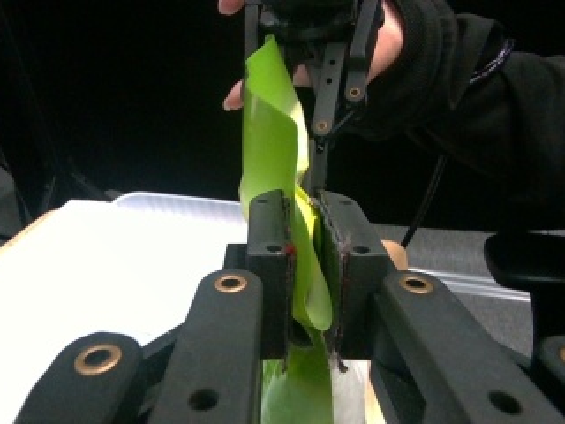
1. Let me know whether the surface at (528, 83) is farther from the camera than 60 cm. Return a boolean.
false
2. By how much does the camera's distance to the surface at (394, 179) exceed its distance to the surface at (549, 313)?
approx. 79.2 cm
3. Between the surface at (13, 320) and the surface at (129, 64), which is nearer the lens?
the surface at (13, 320)
